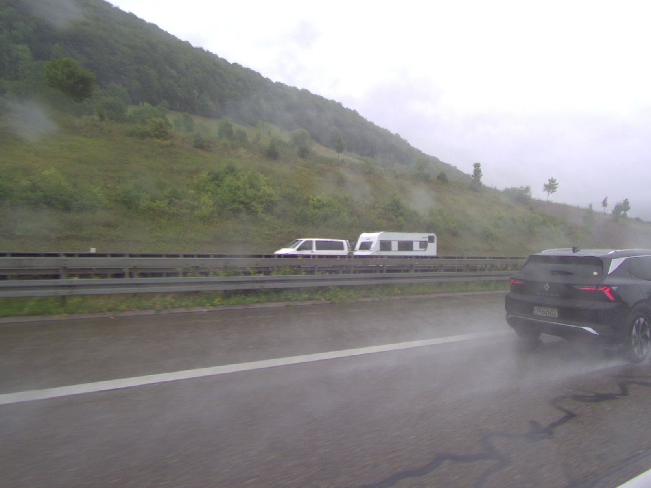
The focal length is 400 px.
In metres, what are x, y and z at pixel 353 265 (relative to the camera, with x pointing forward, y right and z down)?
(13.82, 0.98, 0.72)

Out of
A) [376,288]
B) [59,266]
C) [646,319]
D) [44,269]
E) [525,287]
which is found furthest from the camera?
[376,288]

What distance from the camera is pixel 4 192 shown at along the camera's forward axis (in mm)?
30338

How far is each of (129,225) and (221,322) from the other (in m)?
24.1

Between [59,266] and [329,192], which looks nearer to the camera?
[59,266]

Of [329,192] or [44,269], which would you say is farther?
[329,192]

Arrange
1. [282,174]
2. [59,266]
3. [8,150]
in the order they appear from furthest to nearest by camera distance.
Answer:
[282,174], [8,150], [59,266]

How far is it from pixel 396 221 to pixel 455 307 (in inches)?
1572

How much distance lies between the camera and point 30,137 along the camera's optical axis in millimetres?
40974

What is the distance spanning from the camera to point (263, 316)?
10.4m

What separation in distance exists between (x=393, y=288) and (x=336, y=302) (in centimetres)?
213

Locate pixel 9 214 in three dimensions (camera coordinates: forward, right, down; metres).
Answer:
(27.19, -20.68, -1.87)

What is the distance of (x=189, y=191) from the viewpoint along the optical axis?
3888 centimetres

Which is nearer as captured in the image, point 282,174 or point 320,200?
point 320,200

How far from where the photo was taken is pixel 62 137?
43.4 m

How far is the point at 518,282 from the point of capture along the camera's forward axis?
15.6 feet

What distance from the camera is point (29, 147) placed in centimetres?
3896

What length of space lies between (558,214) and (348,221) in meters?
44.6

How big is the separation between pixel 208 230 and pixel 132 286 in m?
24.9

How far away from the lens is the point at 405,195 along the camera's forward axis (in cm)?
5893

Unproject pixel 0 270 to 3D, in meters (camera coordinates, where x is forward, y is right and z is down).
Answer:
(9.29, -7.26, 0.57)

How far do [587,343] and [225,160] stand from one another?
40921 millimetres

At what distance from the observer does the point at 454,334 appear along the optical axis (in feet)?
16.4
